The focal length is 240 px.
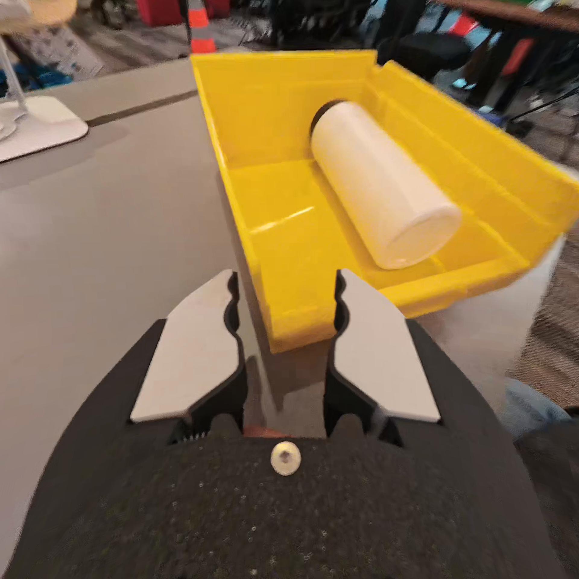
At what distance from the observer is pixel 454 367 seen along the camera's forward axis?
0.072 meters

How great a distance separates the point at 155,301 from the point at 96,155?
259mm

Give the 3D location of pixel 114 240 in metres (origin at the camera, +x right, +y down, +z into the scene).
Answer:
(-0.174, -0.049, 0.241)

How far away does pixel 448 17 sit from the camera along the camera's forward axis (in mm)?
3827

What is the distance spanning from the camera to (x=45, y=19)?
10.03 inches

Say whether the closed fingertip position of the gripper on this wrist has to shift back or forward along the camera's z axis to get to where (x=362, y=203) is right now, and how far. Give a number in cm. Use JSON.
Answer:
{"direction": "forward", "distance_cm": 7.3}

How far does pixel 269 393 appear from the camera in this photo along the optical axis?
0.171 m

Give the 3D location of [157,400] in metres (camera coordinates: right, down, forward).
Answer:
(-0.035, 0.029, 0.064)

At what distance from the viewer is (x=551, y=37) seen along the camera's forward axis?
94.6cm

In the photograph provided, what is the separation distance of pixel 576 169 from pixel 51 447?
9.052ft

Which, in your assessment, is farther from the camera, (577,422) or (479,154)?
(577,422)

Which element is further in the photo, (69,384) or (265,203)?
(265,203)

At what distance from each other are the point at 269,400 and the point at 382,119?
31.6 cm

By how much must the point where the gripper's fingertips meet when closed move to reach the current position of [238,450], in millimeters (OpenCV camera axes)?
(-9, 43, -93)

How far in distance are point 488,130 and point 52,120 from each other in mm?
542

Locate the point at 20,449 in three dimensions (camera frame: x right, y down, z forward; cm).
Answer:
(-16.3, 9.6, 14.7)

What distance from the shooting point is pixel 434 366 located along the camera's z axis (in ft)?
0.239

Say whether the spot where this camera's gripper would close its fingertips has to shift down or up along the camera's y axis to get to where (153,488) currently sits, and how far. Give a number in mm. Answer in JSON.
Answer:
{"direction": "down", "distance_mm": 47}

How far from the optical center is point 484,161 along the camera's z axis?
0.633 ft

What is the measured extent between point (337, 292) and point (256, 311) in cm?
10.3

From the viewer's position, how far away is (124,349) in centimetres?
18.3

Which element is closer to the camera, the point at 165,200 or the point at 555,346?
the point at 165,200

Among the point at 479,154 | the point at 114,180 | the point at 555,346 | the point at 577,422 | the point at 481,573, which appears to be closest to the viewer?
the point at 481,573

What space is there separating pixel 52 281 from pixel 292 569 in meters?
0.276

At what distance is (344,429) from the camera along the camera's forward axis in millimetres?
57

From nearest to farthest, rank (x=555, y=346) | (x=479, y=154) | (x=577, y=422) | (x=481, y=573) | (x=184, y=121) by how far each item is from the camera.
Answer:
(x=481, y=573) < (x=479, y=154) < (x=577, y=422) < (x=184, y=121) < (x=555, y=346)

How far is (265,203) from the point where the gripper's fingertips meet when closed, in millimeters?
162
